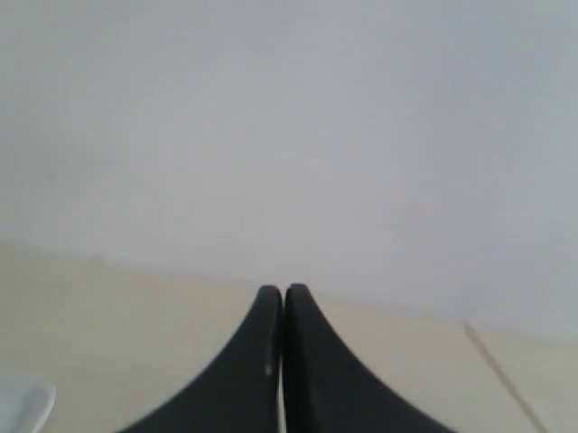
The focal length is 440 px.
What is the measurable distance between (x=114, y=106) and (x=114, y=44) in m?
0.07

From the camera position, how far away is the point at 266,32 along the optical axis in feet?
1.64

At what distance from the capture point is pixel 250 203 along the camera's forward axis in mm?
569

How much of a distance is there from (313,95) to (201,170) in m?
0.17

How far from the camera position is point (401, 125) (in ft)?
1.76

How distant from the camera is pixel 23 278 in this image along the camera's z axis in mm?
552

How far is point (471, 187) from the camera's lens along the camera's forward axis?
565 millimetres

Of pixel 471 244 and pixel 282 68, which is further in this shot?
pixel 471 244

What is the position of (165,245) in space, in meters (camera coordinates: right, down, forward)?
(-0.160, 0.063, 0.586)

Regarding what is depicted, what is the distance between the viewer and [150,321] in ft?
1.67

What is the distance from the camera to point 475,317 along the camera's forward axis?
621 mm

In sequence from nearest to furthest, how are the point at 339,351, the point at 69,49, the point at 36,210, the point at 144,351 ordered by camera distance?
1. the point at 339,351
2. the point at 144,351
3. the point at 69,49
4. the point at 36,210

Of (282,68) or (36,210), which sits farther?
(36,210)

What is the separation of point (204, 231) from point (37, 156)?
0.723 feet

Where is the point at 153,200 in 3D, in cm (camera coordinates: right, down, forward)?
(-17.0, 0.3, 56.6)

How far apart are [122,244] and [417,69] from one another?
427mm

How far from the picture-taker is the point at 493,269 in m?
0.60
